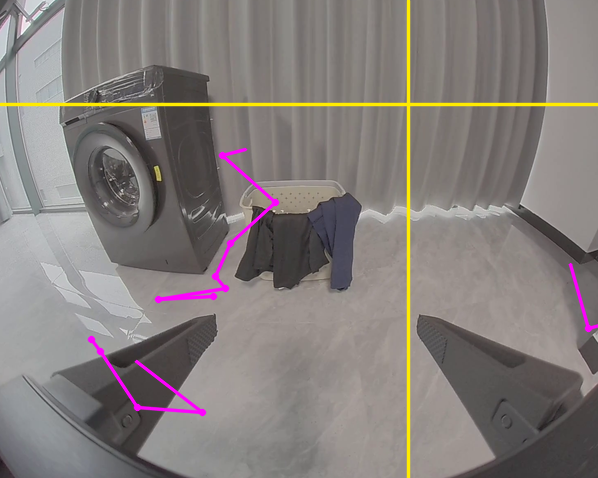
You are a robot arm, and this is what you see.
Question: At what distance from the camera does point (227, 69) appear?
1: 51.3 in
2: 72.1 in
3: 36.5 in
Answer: 3

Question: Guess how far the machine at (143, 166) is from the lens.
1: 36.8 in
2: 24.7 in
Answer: 2

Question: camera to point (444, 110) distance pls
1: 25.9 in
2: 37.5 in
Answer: 2

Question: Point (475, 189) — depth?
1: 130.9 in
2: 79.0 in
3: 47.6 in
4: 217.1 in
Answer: 3

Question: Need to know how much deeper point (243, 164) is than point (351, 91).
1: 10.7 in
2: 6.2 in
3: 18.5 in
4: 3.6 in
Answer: 1

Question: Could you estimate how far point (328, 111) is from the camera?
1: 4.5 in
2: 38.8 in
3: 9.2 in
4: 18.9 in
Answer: 2

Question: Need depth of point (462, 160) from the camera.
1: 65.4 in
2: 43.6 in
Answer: 2

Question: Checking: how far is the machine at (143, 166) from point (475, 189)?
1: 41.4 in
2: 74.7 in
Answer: 2

